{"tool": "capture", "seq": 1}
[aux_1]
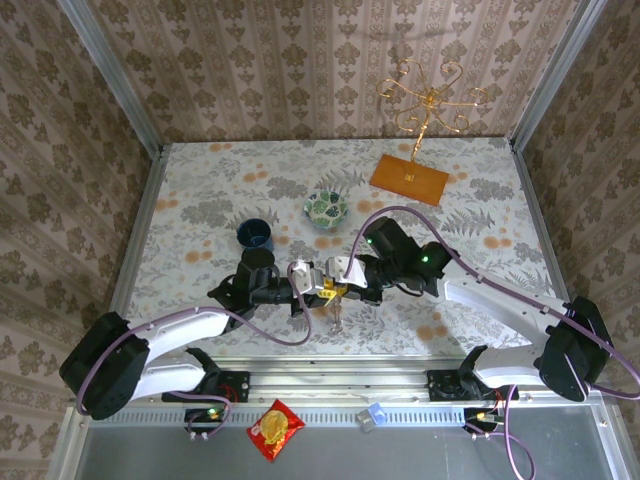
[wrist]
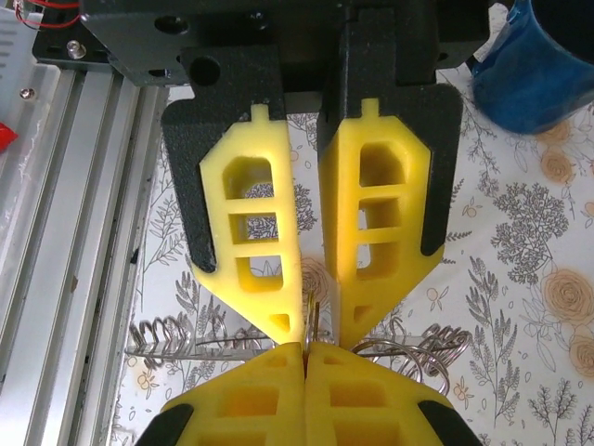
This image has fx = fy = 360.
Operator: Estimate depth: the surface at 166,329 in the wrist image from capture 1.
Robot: 0.234 metres
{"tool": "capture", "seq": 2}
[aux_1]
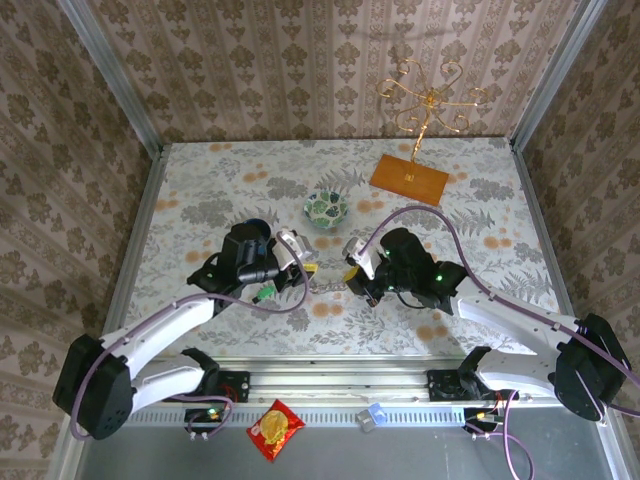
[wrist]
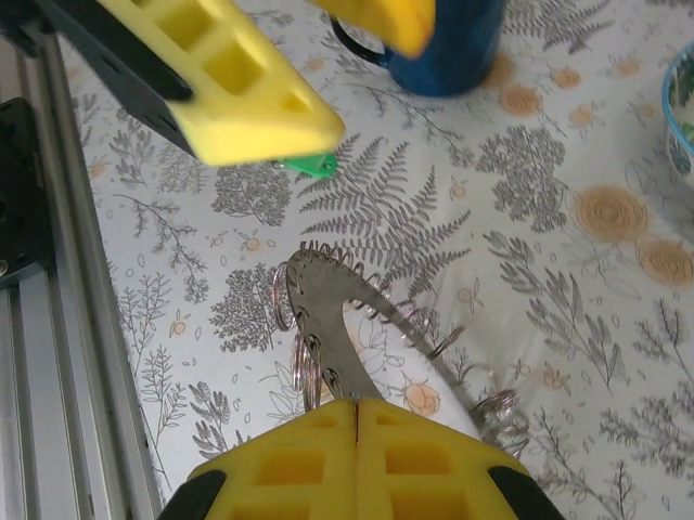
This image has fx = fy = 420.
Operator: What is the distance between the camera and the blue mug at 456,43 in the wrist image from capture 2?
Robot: 0.271 metres
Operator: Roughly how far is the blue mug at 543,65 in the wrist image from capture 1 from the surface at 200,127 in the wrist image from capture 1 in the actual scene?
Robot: 0.258 metres
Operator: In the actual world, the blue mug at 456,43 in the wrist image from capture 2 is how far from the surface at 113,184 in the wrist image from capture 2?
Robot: 0.276 metres
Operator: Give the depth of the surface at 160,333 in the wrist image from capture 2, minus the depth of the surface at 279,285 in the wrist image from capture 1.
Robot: 0.182 metres
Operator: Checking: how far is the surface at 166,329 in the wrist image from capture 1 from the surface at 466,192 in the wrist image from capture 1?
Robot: 0.240 metres
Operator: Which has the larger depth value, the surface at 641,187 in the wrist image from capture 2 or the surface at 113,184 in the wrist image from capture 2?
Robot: The surface at 113,184 in the wrist image from capture 2
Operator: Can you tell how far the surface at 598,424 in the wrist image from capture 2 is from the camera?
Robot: 0.211 metres
